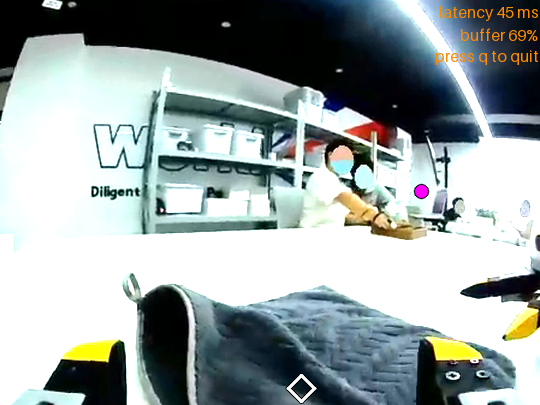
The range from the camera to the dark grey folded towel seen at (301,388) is 16.8 centimeters.
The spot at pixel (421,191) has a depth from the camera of 529.4 centimeters.
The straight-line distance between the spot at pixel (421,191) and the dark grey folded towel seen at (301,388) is 626.3 centimeters.
